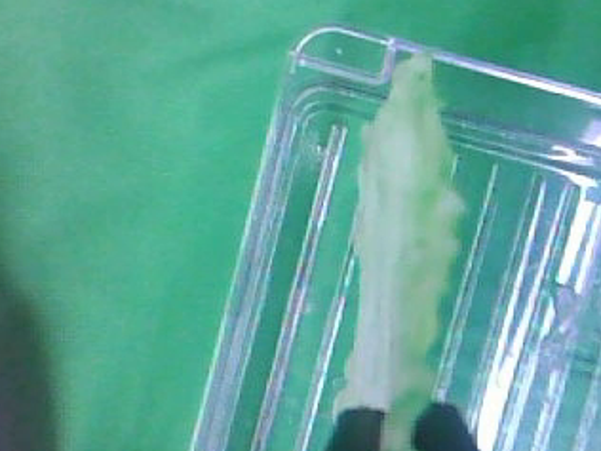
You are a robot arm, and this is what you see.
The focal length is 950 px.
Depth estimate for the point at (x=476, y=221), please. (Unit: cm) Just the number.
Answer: 24.9
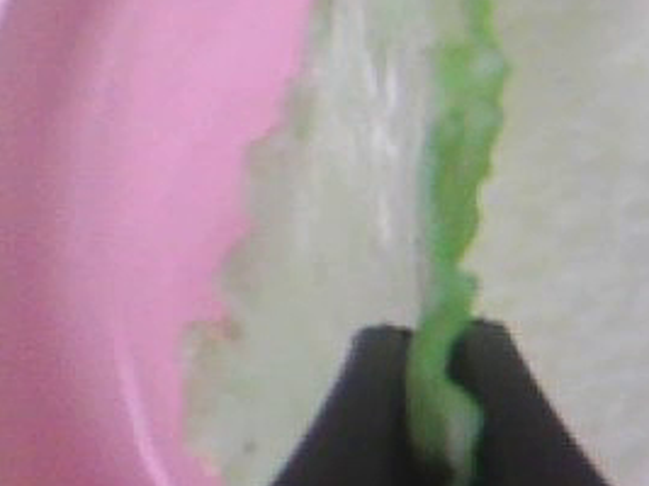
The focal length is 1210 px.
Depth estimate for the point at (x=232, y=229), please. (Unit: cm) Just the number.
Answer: 19.4
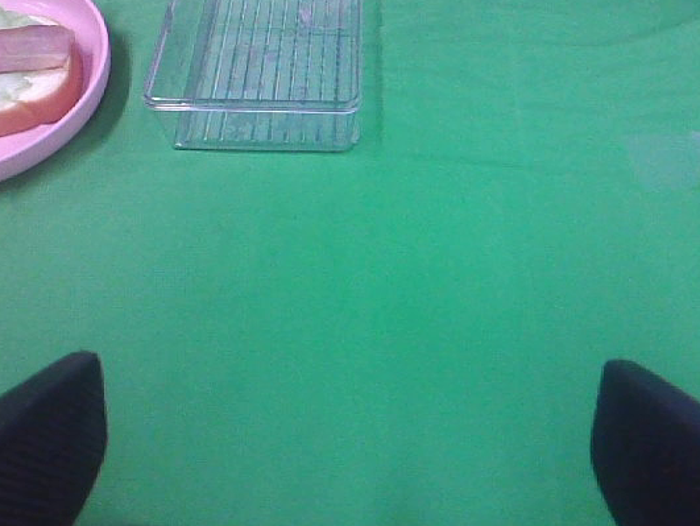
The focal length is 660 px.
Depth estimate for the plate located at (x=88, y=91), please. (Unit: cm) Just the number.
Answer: 41.9
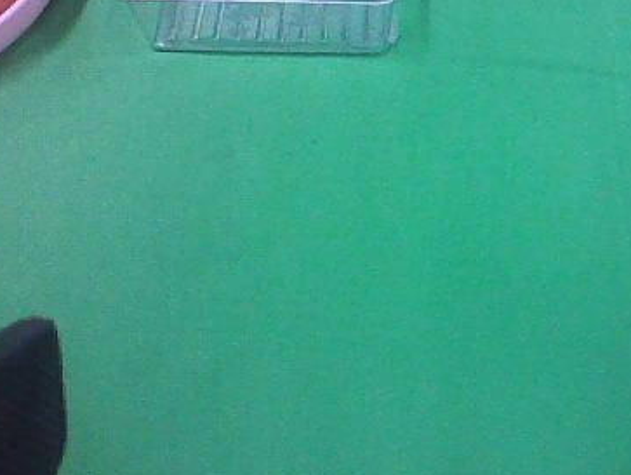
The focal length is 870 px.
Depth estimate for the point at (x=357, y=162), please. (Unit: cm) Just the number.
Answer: 39.0
